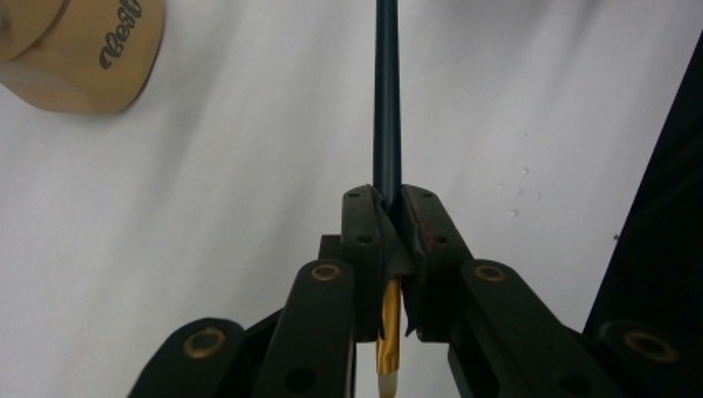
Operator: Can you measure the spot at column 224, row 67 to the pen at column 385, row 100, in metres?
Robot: Somewhere around 0.112 metres.
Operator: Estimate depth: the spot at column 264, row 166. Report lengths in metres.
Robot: Its depth is about 0.184 metres.
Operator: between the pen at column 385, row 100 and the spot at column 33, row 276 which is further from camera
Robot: The spot at column 33, row 276 is more distant.
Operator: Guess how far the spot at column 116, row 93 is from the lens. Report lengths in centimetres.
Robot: I'd estimate 16.6 centimetres.
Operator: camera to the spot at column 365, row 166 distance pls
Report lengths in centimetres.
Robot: I'd say 18.4 centimetres.
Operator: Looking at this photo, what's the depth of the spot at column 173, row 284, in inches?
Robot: 7.3 inches.
